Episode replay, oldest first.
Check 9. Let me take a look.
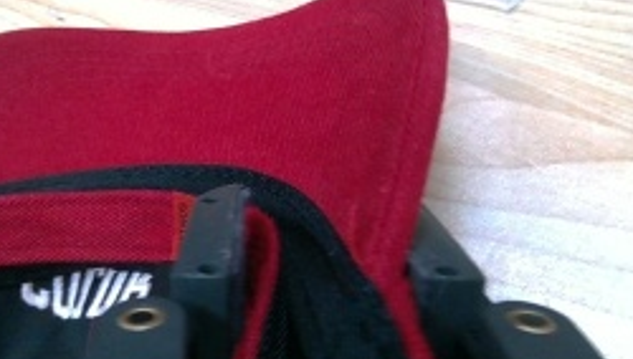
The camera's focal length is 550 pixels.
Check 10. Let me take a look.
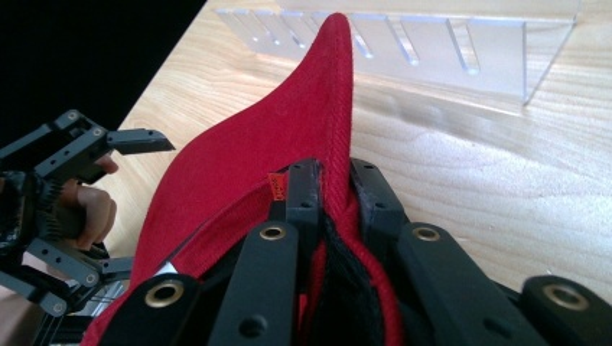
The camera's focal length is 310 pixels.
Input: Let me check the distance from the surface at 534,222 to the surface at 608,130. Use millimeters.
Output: 60
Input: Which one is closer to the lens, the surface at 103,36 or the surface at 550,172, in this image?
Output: surface at 550,172
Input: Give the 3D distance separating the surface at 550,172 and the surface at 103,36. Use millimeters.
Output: 774
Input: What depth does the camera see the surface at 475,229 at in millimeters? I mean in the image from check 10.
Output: 173
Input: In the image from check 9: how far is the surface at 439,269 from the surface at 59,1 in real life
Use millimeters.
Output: 243
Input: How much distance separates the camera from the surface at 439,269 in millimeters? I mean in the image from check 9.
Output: 77
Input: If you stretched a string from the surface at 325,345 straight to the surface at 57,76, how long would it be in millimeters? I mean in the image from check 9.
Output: 145
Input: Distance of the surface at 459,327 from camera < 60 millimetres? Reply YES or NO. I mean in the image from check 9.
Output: NO
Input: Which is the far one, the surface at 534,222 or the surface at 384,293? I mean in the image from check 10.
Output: surface at 534,222
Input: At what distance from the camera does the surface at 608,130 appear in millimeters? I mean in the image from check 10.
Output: 159
